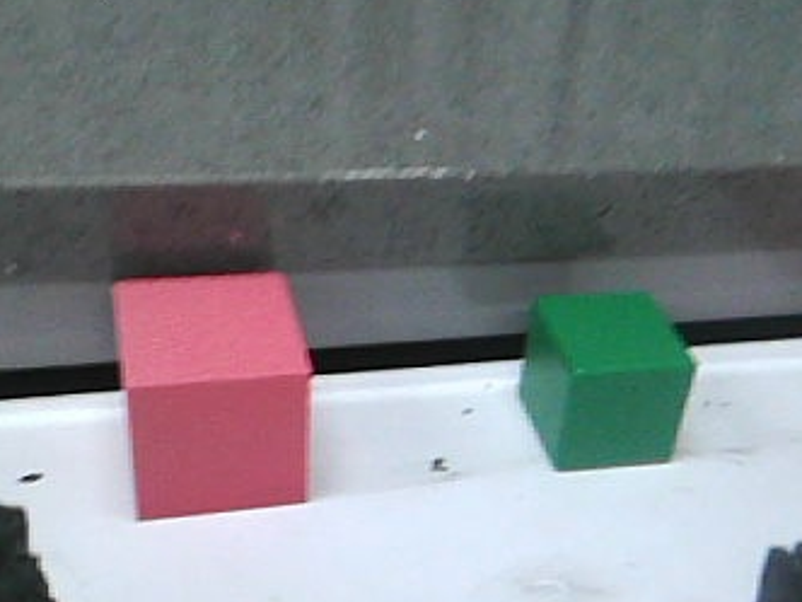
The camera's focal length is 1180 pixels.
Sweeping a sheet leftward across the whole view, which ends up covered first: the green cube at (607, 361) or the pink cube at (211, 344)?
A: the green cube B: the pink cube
A
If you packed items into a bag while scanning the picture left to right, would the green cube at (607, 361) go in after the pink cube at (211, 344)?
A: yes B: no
A
